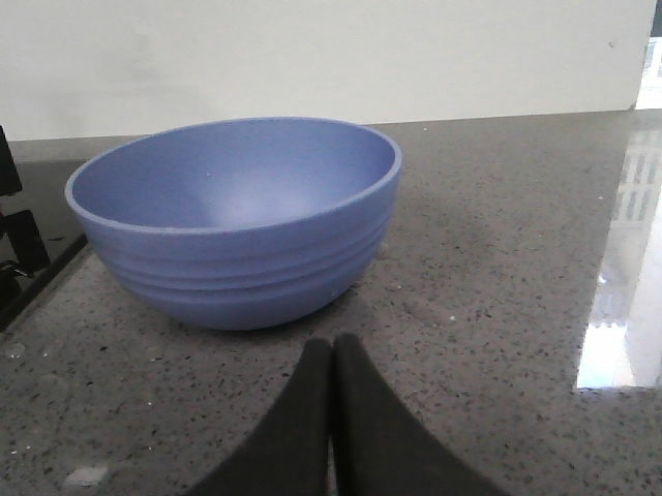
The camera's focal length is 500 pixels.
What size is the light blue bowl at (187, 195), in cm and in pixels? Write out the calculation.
Real span ≈ 11.9 cm
Opposite edges: (91, 243), (392, 205)
Apparent span = √((392 - 91)² + (243 - 205)²) = 303 px
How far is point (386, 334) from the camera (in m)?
0.233
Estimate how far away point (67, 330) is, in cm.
25.0
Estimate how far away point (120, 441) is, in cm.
18.7
